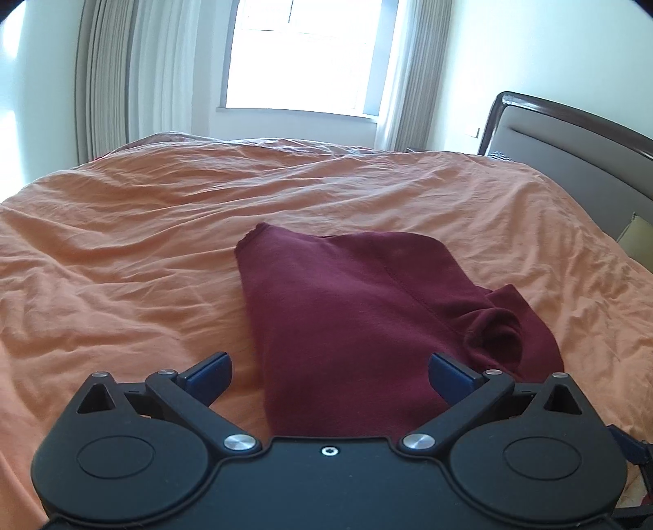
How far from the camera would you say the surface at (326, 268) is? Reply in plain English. Relative to the camera, the surface at (326, 268) sits at a depth of 10.9 inches.
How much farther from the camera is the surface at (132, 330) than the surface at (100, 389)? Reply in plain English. How much farther the surface at (132, 330) is than the surface at (100, 389) from the camera: 6.1 inches.
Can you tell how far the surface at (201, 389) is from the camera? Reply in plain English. The distance between the lens and the surface at (201, 389) is 4.3 inches.
